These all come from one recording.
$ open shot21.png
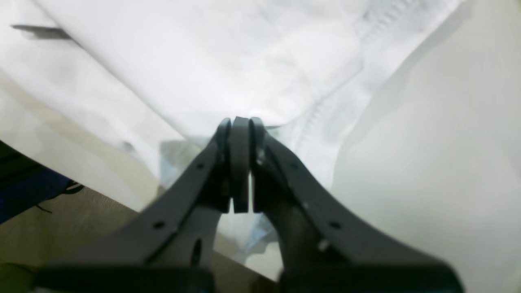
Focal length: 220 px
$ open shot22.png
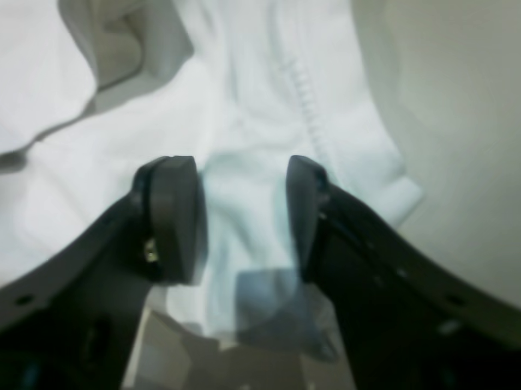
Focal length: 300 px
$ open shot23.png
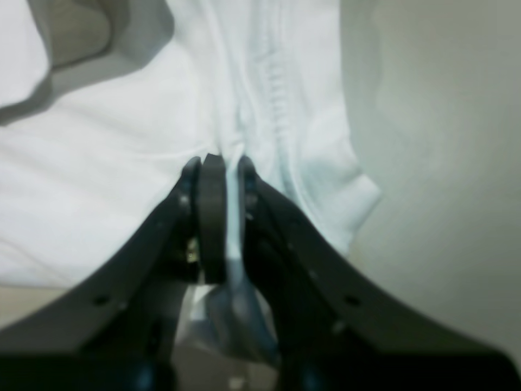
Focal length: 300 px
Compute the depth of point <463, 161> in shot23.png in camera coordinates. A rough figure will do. Approx. 13 centimeters
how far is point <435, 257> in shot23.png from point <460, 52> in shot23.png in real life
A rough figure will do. Approx. 9 centimeters
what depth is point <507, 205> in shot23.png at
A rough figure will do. Approx. 13 centimeters
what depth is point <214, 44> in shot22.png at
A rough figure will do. Approx. 13 centimeters
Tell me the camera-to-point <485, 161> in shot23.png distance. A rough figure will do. Approx. 13 centimeters
